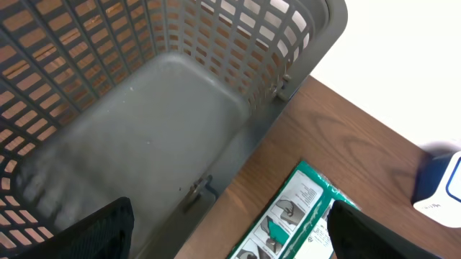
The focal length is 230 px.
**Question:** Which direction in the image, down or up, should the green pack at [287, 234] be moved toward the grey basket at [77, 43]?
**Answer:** Up.

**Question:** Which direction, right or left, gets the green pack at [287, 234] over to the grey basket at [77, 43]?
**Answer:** Left.

